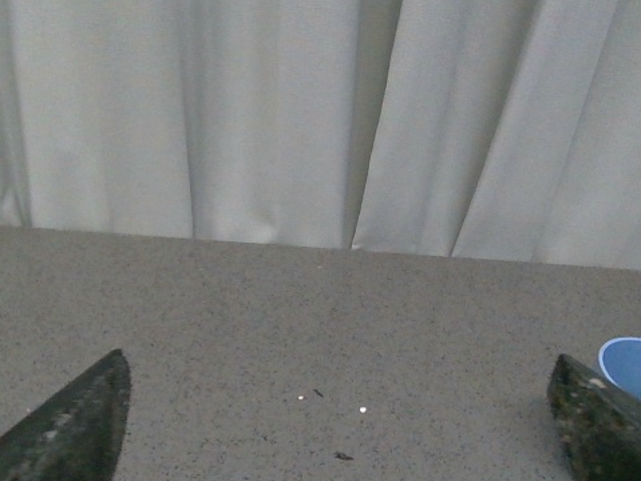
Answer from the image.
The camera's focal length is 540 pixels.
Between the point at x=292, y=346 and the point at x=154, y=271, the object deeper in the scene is the point at x=154, y=271.
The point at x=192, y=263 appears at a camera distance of 612 mm.
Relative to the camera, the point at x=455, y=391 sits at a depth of 474 mm.
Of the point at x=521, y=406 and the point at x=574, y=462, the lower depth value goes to the point at x=574, y=462.
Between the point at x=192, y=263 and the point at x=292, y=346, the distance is 178 mm.
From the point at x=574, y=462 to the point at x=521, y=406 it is 414 mm.
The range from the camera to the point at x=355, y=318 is 552 mm.
